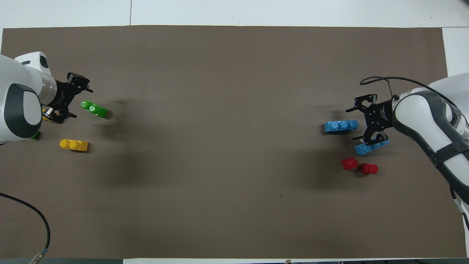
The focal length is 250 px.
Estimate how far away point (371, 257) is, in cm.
81.3
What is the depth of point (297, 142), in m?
0.853
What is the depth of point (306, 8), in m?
0.914
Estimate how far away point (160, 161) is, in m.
0.846
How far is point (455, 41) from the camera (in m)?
0.894
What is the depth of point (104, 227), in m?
0.813
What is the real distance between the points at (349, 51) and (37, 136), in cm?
111.7
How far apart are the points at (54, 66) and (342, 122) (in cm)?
100.6
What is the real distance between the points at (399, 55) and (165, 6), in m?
0.856
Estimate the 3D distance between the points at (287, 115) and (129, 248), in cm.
68.0
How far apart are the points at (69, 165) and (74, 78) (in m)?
0.324
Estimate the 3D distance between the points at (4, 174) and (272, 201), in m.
0.901
